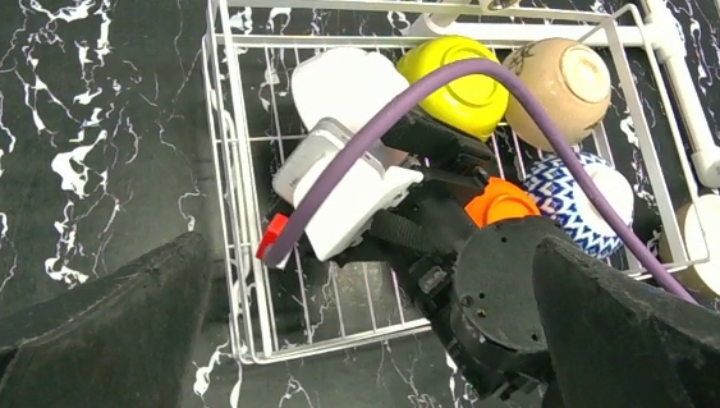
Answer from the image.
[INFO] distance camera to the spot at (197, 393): 43.3cm
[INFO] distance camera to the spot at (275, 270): 47.6cm
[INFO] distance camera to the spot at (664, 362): 8.1cm
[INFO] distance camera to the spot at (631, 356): 9.2cm
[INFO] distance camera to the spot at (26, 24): 45.2cm
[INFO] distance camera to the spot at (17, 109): 43.6cm
